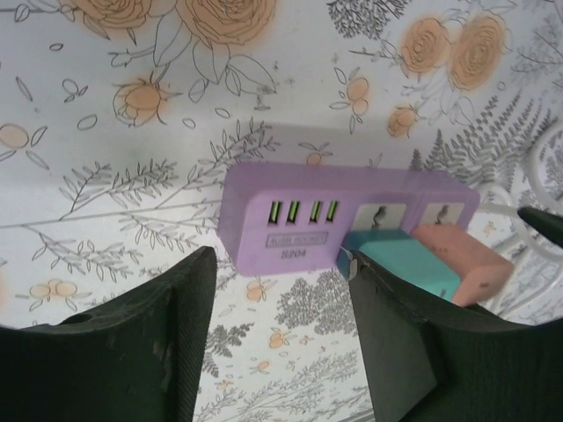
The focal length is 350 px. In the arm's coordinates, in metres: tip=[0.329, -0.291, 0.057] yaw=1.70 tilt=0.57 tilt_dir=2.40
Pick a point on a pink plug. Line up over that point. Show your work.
Pink plug: pixel (462, 264)
Where the gripper would land: (266, 236)
Gap right in the image ≈ 0.092 m
Gap up in the image ≈ -0.021 m
Image right, in the arm's axes = (cos(yaw), sin(yaw)) = (cos(1.70), sin(1.70)) = (-0.129, 0.992)
Image up, in the arm's axes = (-sin(yaw), cos(yaw)) = (-0.992, -0.129)
Move = gap right · image right + gap up · image up = 0.092 · (-0.129, 0.992) + (-0.021) · (-0.992, -0.129) = (0.009, 0.094) m
Target = tip + move = (0.329, -0.291) + (0.009, 0.094) = (0.338, -0.197) m
Length of the move = √(0.009² + 0.094²) = 0.094 m
Lined up already (within 0.02 m)? 0.094 ≥ 0.02, so no
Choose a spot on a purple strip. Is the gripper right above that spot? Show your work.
Purple strip: pixel (255, 193)
Where the gripper would land: (266, 236)
Gap right in the image ≈ -0.004 m
Gap up in the image ≈ 0.024 m
Image right, in the arm's axes = (cos(yaw), sin(yaw)) = (cos(1.70), sin(1.70)) = (-0.129, 0.992)
Image up, in the arm's axes = (-sin(yaw), cos(yaw)) = (-0.992, -0.129)
Move = gap right · image right + gap up · image up = -0.004 · (-0.129, 0.992) + 0.024 · (-0.992, -0.129) = (-0.023, -0.007) m
Target = tip + move = (0.329, -0.291) + (-0.023, -0.007) = (0.306, -0.298) m
Length of the move = √((-0.023)² + (-0.007)²) = 0.024 m
Lined up (within 0.02 m)? 0.024 ≥ 0.02, so no
